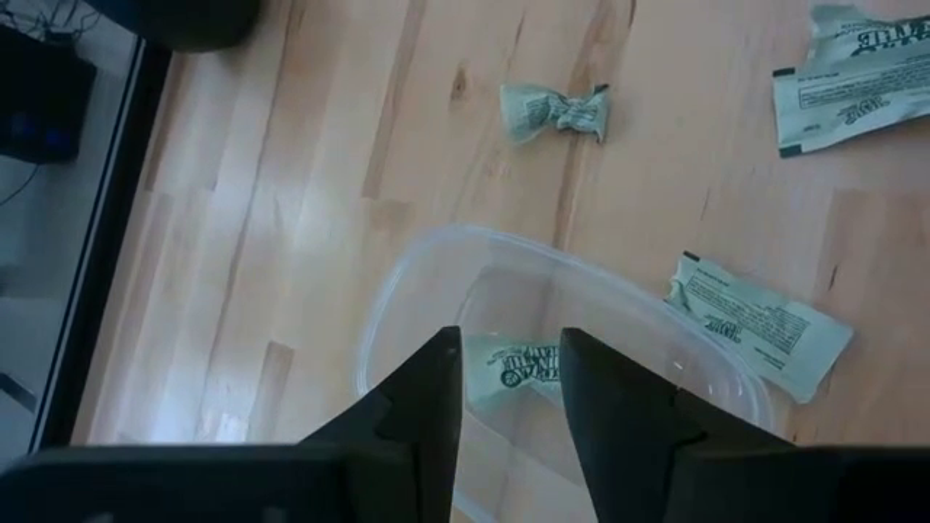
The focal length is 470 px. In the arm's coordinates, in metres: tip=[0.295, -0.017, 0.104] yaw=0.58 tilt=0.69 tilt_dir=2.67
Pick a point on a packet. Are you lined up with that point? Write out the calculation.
Packet: pixel (789, 340)
Spot straight below the gripper: (585, 361)
Offset right in the picture ~ 0.074 m
Offset up in the picture ~ 0.005 m
Picture right, in the arm's axes = (cos(yaw), sin(yaw)) = (cos(0.58), sin(0.58)) = (0.836, 0.548)
Picture up, in the arm's axes = (-sin(yaw), cos(yaw)) = (-0.548, 0.836)
Move = offset right * picture right + offset up * picture up = 0.074 * (0.836, 0.548) + 0.005 * (-0.548, 0.836) = (0.059, 0.045) m
Goal = tip + move = (0.295, -0.017) + (0.059, 0.045) = (0.354, 0.028) m
Distance to move = sqrt(0.059**2 + 0.045**2) = 0.074 m
Lined up (within 0.02 m)? 0.074 >= 0.02, so no
